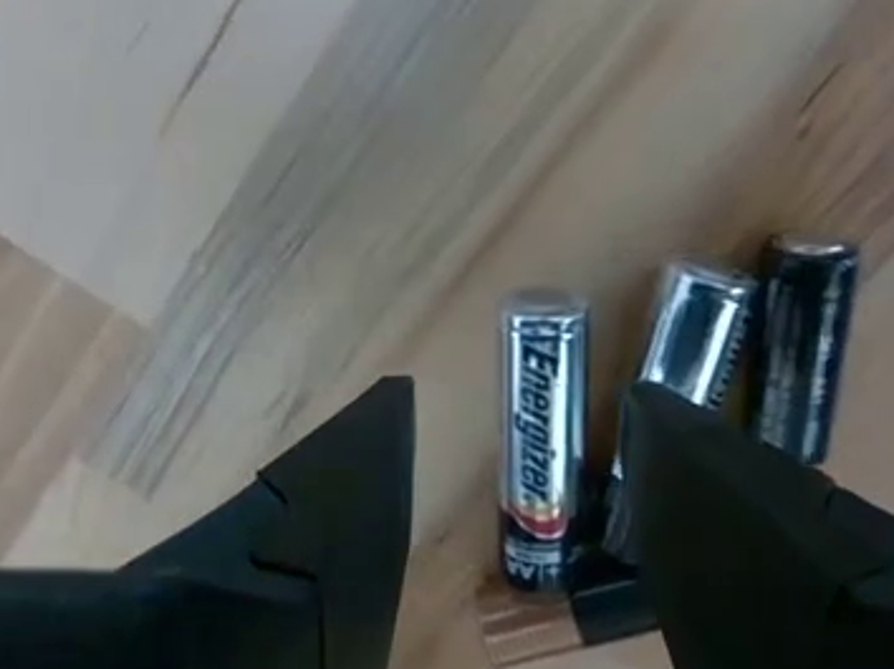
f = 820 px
Question: From the camera's view, if a tape measure were pulled out from the gripper to reach the dark cylindrical battery seen at column 806, row 263, which way would it extend, left or right?
Answer: right

Question: If the image's left-right axis were kept as is, which side of the dark cylindrical battery seen at column 806, row 263 would the silvery battery seen at column 544, row 311 be on: left or right?
Answer: left

